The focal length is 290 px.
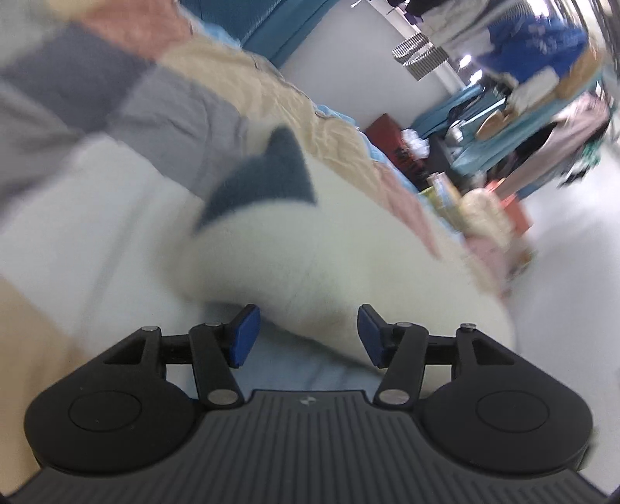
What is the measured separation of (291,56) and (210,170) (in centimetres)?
188.6

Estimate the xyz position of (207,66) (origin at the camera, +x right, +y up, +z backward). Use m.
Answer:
(-0.136, 0.229, -0.311)

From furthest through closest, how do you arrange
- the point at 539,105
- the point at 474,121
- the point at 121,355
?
the point at 474,121 → the point at 539,105 → the point at 121,355

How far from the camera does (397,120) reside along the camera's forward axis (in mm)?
2030

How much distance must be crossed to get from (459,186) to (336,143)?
1505 millimetres

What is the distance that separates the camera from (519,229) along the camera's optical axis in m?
1.588

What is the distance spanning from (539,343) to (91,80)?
6.860 ft

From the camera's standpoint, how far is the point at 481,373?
6.2cm

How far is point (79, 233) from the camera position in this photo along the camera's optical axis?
146 millimetres

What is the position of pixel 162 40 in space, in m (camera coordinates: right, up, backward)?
(-0.192, 0.261, -0.269)

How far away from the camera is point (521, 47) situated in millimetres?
803

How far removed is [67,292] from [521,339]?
2.027 m

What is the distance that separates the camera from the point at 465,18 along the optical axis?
91.3 centimetres

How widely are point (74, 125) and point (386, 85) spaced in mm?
2083

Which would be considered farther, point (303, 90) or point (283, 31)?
point (303, 90)

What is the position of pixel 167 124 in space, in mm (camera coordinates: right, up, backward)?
(-136, 112, -234)

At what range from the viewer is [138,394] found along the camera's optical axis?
2.12 inches

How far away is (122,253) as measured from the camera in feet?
0.527

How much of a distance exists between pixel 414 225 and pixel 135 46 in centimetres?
50.1

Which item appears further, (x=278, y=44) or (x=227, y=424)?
(x=278, y=44)

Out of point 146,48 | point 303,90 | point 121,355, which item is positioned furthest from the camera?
point 303,90

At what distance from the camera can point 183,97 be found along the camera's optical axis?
0.854ft

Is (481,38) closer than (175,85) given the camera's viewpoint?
No
